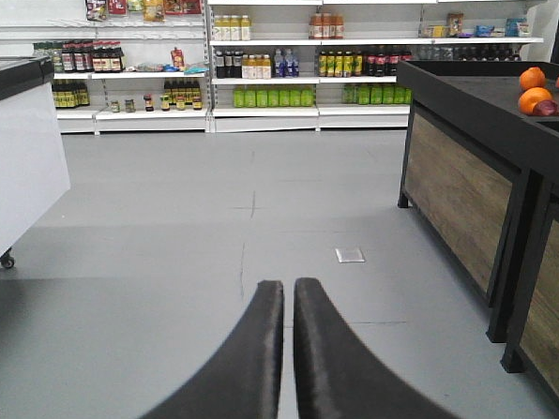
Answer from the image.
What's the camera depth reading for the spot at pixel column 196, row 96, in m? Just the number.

3.92

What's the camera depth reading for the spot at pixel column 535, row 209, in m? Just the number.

1.24

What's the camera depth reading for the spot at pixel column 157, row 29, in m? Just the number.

3.93

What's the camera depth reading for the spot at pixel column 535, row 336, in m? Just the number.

1.23

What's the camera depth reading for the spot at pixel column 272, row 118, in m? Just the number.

3.89

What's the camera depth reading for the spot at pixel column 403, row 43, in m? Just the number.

3.88

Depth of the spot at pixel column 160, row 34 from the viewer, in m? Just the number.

3.94

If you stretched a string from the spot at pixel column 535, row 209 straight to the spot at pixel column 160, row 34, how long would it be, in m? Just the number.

3.51

